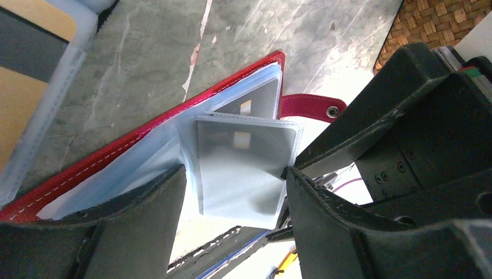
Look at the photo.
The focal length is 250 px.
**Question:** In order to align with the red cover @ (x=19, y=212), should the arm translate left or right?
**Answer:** left

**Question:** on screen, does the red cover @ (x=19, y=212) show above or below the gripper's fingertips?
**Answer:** below

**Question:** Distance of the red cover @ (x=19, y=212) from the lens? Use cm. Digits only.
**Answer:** 9.5

